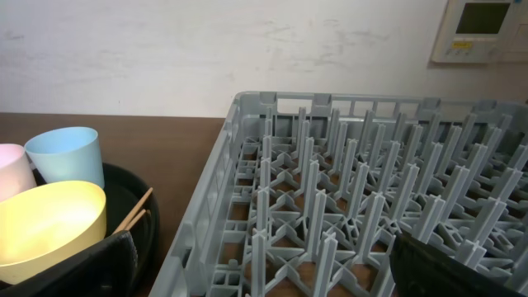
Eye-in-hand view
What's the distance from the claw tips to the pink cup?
34.4 cm
